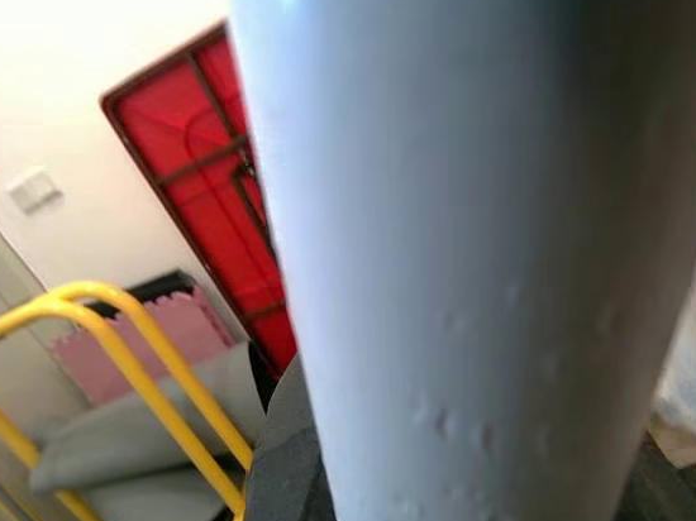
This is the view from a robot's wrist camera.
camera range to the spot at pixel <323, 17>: 1.6 inches
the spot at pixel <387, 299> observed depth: 1.8 inches
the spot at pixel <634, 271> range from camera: 1.7 inches
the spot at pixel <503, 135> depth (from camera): 1.6 inches
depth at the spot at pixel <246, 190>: 44.9 inches
